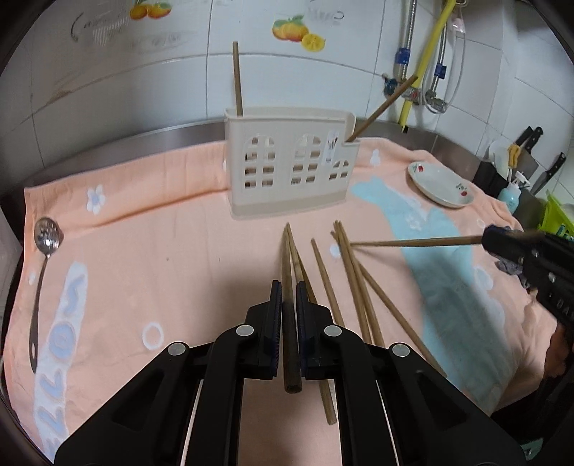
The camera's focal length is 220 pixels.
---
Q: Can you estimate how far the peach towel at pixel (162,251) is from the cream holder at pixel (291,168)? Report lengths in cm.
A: 19.6 centimetres
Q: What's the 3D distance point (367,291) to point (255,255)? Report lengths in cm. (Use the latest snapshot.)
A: 13.6 centimetres
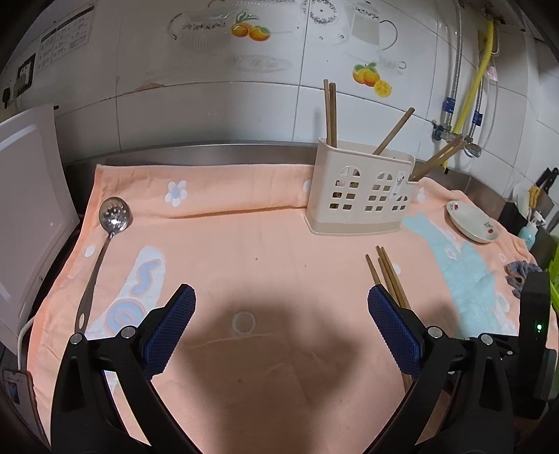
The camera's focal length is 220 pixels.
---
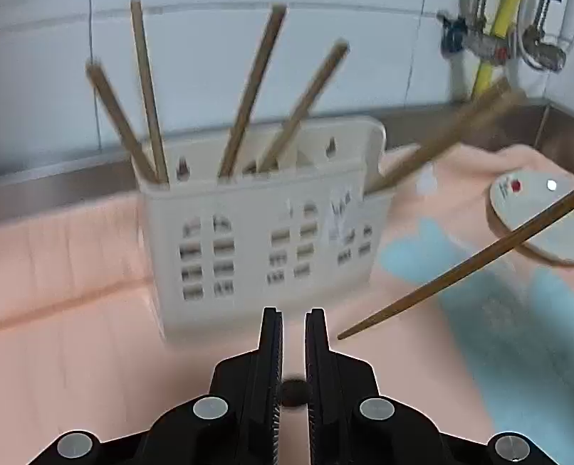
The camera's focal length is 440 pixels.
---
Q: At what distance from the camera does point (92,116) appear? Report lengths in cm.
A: 32.0 centimetres
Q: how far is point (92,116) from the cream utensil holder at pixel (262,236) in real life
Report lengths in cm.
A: 17.2 centimetres
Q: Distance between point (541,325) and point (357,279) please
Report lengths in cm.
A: 19.1 centimetres
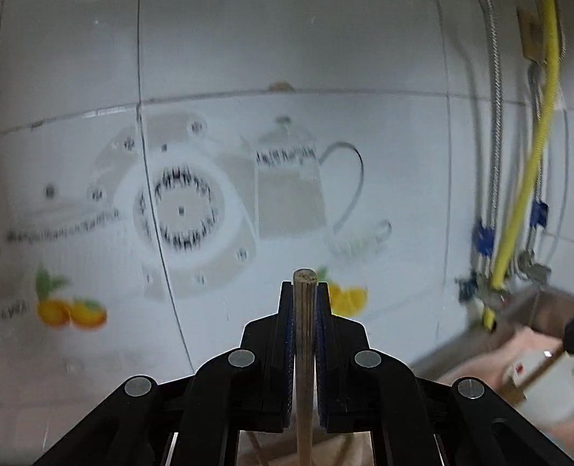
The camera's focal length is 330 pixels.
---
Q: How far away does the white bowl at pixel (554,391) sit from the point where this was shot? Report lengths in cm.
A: 39.0 centimetres
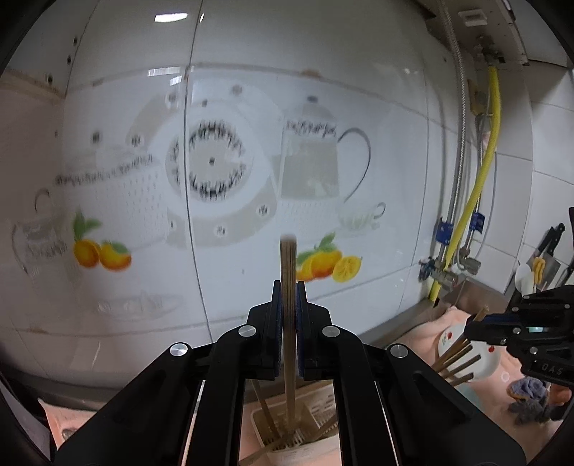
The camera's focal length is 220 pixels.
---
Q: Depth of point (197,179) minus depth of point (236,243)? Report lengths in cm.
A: -3.2 centimetres
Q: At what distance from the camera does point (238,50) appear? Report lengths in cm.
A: 14.3 centimetres
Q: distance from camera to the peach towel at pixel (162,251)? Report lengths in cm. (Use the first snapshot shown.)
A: 24.4 centimetres
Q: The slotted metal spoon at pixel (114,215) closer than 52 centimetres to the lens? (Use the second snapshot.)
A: yep
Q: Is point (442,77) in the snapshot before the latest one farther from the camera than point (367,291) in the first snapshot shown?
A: yep
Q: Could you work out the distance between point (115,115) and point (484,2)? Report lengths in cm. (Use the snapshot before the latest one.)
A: 38.0 centimetres
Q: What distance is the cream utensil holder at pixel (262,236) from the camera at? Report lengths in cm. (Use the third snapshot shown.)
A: 29.1 centimetres
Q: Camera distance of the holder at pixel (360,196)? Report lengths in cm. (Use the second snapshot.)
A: 31.2 centimetres
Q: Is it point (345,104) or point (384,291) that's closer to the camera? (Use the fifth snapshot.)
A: point (345,104)
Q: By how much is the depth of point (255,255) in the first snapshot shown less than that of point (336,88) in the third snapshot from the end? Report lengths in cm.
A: 16.0 centimetres
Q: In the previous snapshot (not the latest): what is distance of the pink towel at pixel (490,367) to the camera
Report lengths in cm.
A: 45.9 centimetres
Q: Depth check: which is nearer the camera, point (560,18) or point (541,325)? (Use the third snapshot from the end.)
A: point (541,325)
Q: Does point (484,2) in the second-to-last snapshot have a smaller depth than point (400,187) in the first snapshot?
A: yep
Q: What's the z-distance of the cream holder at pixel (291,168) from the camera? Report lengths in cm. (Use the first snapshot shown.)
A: 27.7 centimetres
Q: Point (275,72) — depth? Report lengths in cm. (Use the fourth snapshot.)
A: 25.6 centimetres
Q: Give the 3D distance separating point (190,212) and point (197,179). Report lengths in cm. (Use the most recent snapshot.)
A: 2.9 centimetres
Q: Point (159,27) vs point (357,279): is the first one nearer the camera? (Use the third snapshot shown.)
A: yep
